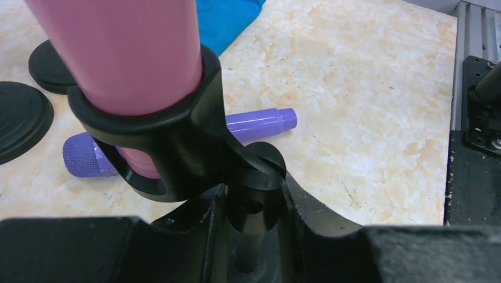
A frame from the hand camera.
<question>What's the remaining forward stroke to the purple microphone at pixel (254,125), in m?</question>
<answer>About 0.11 m</answer>
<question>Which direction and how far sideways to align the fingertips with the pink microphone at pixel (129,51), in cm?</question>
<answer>3 cm left</answer>
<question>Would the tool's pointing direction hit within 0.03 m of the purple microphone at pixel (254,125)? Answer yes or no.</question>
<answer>No</answer>
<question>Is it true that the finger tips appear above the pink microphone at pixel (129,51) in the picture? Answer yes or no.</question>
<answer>No</answer>
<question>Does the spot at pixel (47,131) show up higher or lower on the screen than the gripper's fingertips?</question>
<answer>Higher</answer>
